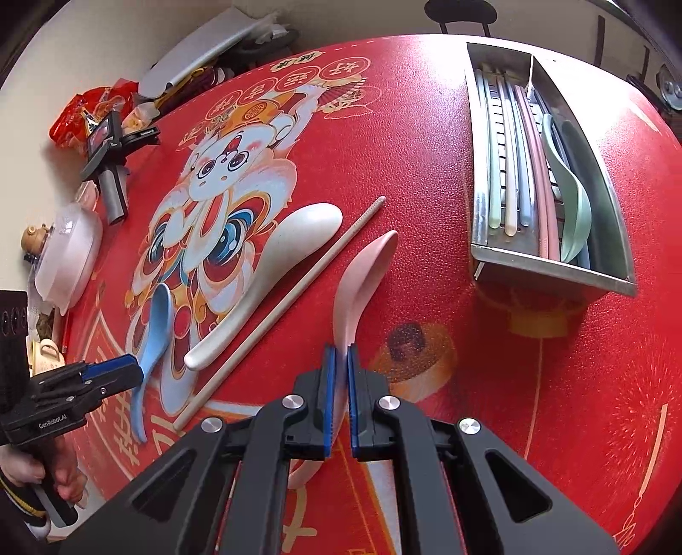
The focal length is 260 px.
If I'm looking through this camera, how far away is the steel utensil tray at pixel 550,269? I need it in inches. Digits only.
3
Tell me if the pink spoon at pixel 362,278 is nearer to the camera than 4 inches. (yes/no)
No.
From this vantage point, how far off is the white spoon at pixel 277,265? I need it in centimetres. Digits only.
16
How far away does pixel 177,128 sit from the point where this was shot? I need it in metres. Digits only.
0.39
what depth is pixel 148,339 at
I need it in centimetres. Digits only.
18
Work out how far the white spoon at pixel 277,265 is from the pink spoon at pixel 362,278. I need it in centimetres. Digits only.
6
